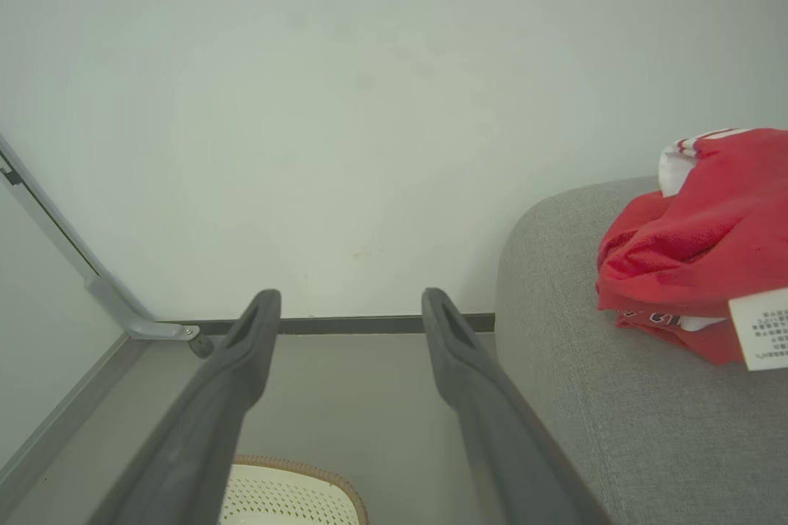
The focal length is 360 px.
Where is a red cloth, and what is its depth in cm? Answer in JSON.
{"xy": [725, 241], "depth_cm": 14.8}
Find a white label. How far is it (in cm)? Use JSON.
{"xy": [764, 327], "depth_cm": 13.5}
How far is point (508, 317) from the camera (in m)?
0.412
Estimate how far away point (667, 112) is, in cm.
40.1
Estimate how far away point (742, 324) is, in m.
0.140
